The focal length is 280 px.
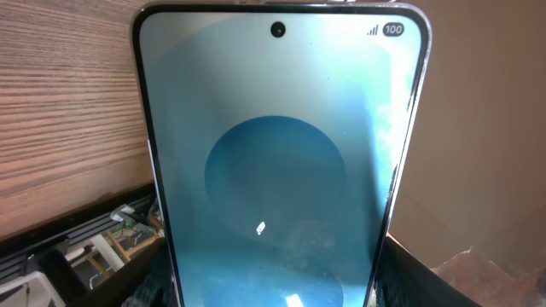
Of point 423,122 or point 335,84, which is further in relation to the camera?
point 423,122

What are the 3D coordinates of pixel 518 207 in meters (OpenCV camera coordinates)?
(0.663, 0.145, 0.742)

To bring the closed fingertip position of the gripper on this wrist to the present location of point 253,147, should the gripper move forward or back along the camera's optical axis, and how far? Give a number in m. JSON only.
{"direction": "back", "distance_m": 0.019}

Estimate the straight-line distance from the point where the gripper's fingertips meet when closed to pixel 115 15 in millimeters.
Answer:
212

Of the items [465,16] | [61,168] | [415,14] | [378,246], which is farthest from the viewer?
[465,16]

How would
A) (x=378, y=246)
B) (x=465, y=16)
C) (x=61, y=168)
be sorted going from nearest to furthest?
(x=378, y=246) < (x=61, y=168) < (x=465, y=16)

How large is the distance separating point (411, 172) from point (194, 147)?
0.890 metres

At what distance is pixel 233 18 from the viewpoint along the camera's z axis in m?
0.064

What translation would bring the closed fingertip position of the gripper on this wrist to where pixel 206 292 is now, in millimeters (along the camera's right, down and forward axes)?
(-23, 15, 2)

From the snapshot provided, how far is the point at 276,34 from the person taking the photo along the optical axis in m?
0.065

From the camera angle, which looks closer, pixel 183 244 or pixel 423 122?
pixel 183 244

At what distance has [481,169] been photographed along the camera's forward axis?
75.7cm

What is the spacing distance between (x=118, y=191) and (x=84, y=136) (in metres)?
0.150

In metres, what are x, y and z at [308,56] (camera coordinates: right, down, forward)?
(0.008, -0.023, 0.067)

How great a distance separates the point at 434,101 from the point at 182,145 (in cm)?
85.0

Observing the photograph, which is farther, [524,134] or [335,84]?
[524,134]

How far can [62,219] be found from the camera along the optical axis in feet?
1.132

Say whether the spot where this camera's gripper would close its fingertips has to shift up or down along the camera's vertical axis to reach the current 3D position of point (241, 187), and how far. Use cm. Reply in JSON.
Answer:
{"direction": "up", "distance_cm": 2.4}

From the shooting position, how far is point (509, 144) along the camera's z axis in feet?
2.340

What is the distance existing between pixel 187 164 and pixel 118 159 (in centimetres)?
31.5

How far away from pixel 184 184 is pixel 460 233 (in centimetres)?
98.3

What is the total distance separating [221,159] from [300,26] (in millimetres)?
40

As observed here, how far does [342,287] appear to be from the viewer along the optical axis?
94mm

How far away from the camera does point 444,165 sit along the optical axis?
31.41 inches

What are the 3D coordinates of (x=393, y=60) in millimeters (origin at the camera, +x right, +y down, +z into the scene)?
(29, -22, 66)

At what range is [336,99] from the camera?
7.0 cm

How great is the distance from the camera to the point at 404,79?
0.221ft
